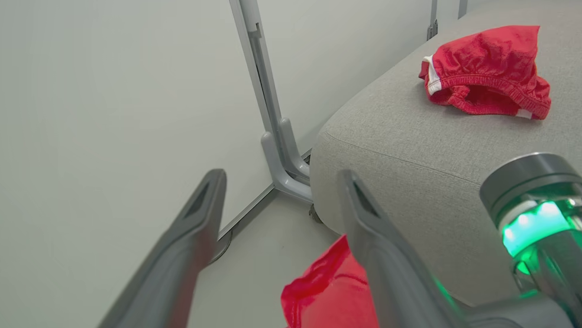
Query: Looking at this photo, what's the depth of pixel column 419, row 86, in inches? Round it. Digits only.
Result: 21
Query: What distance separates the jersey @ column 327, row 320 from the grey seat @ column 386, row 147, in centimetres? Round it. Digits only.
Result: 38
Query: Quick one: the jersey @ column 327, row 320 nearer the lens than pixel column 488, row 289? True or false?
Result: True.
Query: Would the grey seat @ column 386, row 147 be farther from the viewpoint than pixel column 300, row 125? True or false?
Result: False.
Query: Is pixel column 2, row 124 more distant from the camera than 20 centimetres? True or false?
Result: True.
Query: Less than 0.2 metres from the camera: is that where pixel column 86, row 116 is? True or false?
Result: False.
